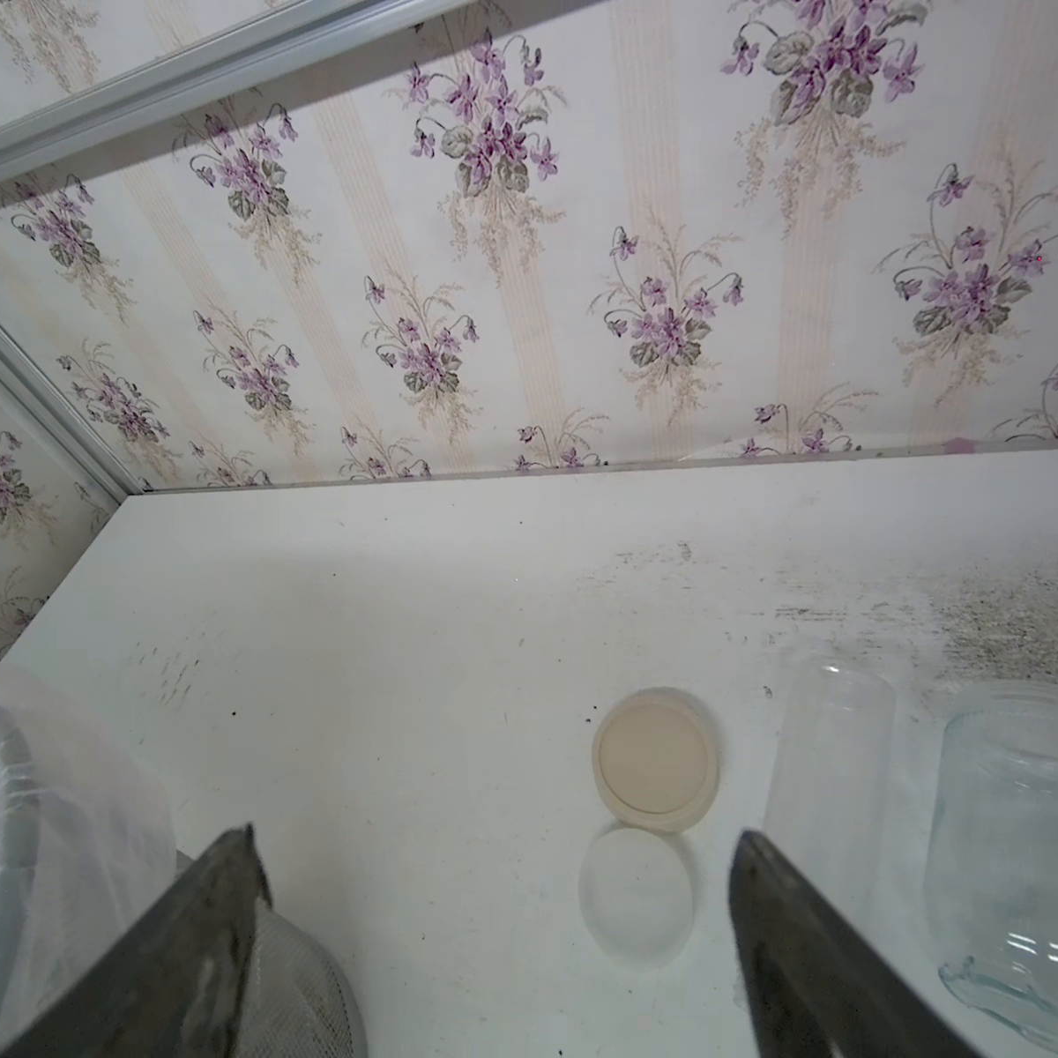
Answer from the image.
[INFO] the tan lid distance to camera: 399 mm.
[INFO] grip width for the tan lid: 80 mm.
